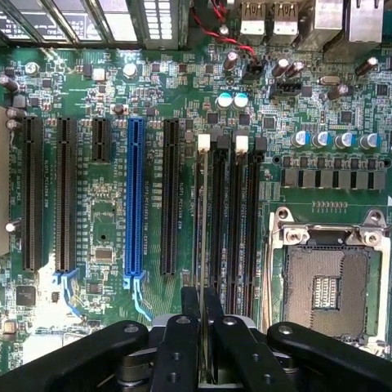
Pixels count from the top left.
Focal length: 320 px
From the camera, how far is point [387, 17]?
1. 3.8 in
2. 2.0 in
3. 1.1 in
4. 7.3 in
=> 4.
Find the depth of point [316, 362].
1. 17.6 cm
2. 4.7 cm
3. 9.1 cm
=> 3.
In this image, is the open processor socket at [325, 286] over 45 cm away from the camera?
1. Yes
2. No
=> 2.
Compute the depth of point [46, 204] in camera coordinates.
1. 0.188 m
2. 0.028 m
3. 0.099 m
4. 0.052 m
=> 1.
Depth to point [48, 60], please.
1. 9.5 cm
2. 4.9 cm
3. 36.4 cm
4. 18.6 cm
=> 4.
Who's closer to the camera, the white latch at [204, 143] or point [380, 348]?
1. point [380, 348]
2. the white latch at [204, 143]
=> 2.
